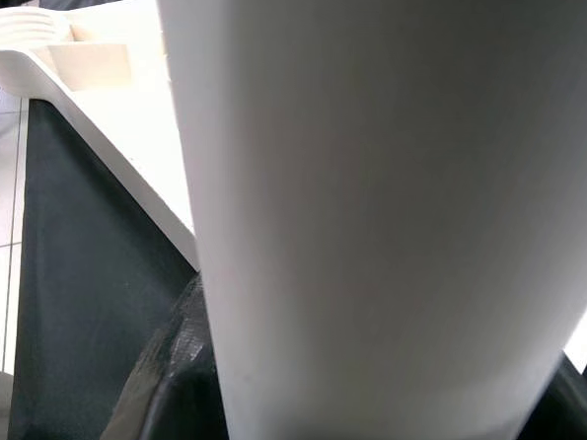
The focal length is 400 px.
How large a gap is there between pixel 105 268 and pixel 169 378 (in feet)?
0.56

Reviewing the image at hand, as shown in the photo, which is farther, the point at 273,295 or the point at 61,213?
the point at 61,213

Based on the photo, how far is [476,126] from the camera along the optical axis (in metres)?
0.04

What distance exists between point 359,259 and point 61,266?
0.685 feet

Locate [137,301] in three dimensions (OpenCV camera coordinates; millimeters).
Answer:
(-78, 41, 199)

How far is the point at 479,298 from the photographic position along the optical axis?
5.0 centimetres

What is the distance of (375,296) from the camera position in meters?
0.05

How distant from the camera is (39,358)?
0.18m

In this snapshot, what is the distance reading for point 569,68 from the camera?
39 millimetres

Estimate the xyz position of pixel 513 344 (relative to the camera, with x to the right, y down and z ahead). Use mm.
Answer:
(31, 17, 55)

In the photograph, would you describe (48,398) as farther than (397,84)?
Yes

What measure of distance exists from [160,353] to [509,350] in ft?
0.17

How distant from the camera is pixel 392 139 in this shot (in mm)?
42

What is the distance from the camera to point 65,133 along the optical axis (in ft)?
0.91

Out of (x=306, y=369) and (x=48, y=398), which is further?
(x=48, y=398)

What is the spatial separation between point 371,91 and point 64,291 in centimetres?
20.9

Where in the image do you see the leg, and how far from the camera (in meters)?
(377, 198), 0.045 meters

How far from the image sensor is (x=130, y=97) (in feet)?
0.94
